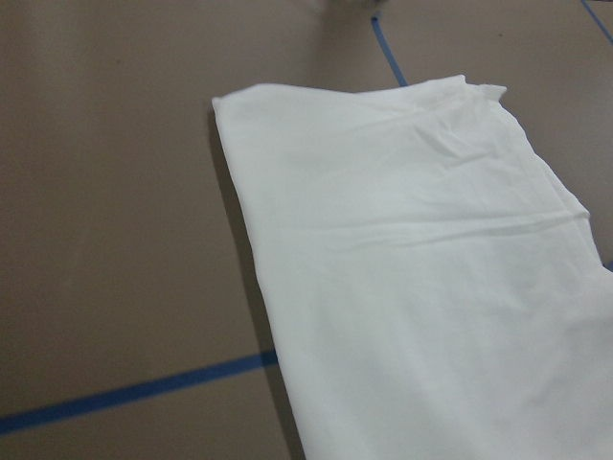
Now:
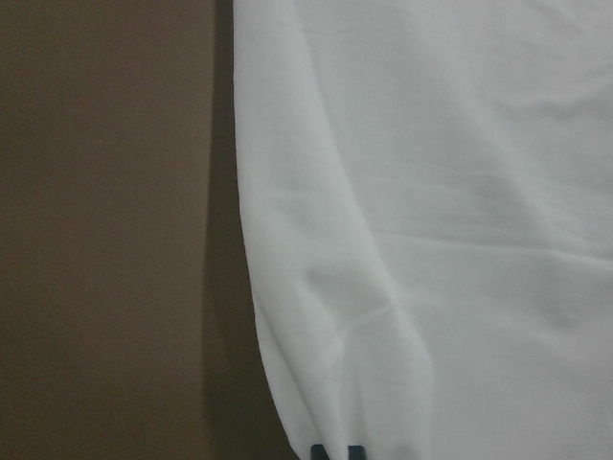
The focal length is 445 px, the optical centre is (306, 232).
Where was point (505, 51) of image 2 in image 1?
[561, 414]
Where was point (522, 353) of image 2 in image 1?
out of view
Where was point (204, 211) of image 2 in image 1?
out of view
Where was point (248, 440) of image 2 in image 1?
out of view
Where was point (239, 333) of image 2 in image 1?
out of view
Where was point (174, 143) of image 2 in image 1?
out of view
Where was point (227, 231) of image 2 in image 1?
out of view
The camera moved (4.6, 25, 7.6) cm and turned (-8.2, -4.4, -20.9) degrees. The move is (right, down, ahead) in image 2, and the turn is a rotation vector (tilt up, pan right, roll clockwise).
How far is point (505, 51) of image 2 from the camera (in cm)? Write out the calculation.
In image 1: (561, 414)
Lens distortion: small
With the camera's turn undone = (561, 414) rotated by (8.2, 4.4, 20.9) degrees = (520, 432)
Shift in y = 432 - 51 = 381 px
Pixels from centre = 432 - 232 = 200 px
Depth = (focal length * move down - pixels from centre * move ahead) / shift = (445 * 25 - 200 * 7.6) / 381 = (11125 - 1520) / 381 = 9605 / 381 = 25.2 cm
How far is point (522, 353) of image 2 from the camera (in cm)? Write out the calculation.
In image 1: out of view, so can't triangulate
Depth by eye ≈ 20.4 cm
